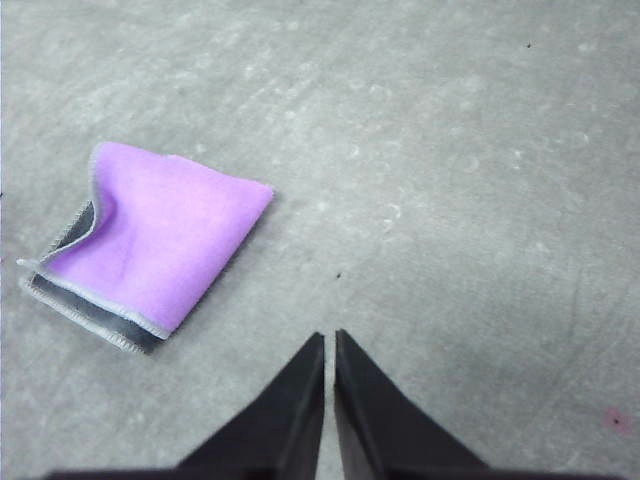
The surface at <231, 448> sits 2.8 in from the camera.
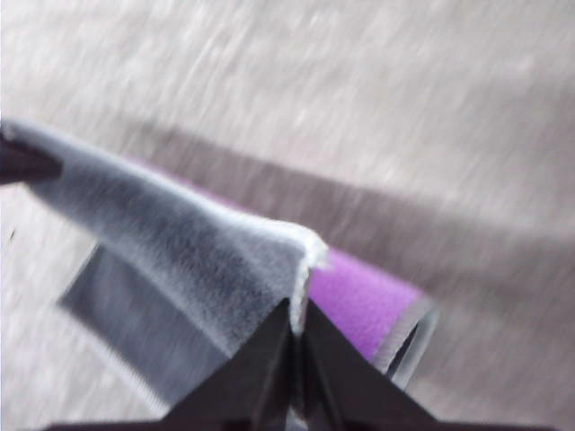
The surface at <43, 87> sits 17.4 in from the camera.
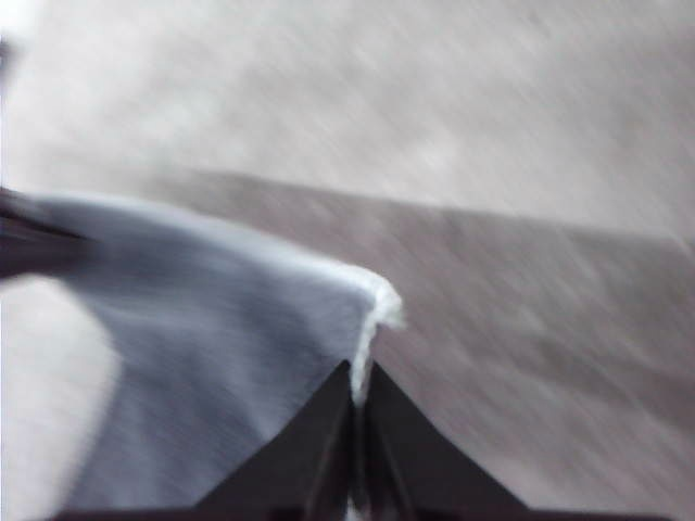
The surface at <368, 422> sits 3.9 in from the camera.
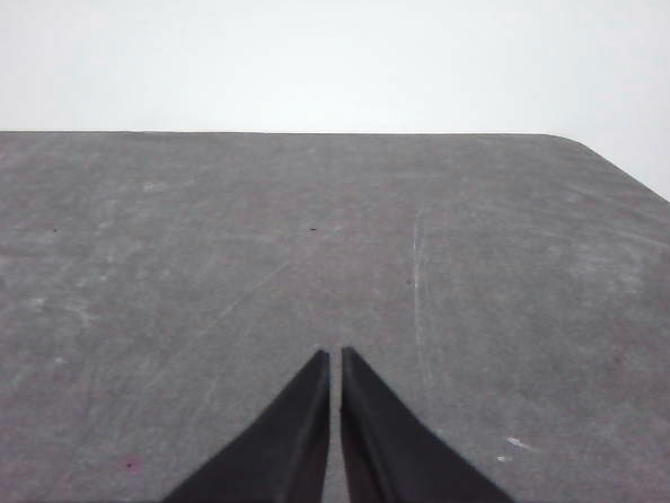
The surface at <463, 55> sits 26.5 in from the camera.
